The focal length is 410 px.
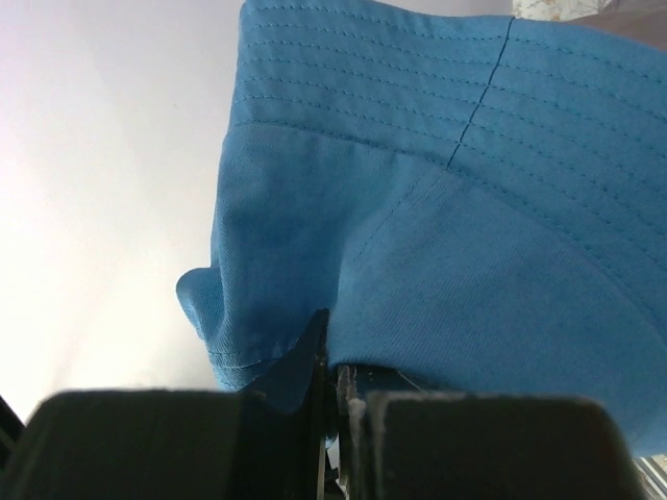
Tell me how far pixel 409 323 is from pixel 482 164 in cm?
7.1

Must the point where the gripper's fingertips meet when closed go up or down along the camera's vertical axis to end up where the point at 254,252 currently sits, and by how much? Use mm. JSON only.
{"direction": "up", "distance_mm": 19}

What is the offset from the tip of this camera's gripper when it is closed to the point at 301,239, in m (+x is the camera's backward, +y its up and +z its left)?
(-0.011, 0.025, 0.013)

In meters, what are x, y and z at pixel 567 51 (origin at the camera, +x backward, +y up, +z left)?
(-0.141, 0.071, -0.081)

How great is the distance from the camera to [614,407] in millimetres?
121

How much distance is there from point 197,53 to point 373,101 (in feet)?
1.531

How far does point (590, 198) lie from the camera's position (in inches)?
5.39

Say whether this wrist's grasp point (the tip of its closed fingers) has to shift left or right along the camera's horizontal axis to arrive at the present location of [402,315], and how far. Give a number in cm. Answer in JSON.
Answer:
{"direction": "right", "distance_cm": 1.8}

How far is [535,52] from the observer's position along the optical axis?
143 millimetres

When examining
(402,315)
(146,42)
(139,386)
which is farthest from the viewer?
(146,42)

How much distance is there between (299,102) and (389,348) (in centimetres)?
10.7

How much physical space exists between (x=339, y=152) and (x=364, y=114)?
1.7cm

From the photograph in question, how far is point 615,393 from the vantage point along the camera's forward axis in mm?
121

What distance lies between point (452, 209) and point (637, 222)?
0.060m

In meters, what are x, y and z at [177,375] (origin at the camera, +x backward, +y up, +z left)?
(-0.839, -0.250, 0.330)

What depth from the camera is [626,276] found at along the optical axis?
13.0 centimetres

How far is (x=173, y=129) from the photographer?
0.573 meters

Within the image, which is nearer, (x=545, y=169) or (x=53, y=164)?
(x=545, y=169)

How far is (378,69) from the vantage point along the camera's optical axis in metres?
0.154

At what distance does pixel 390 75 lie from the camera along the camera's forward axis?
0.154 meters

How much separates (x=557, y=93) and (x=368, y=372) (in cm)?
12.2

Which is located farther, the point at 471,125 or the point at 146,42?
the point at 146,42

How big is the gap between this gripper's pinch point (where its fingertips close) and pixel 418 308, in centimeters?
4.5

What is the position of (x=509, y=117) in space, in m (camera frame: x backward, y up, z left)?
(-0.145, 0.049, -0.062)

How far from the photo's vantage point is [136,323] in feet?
2.446

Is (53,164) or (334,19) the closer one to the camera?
(334,19)

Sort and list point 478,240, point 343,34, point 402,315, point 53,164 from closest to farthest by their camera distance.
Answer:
point 402,315, point 478,240, point 343,34, point 53,164
